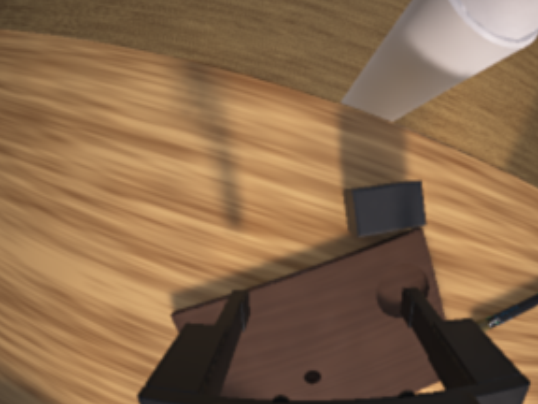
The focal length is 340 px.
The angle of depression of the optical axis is 86°.
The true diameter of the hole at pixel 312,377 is 1.1 centimeters.
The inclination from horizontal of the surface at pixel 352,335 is 0°.
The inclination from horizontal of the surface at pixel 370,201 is 1°.
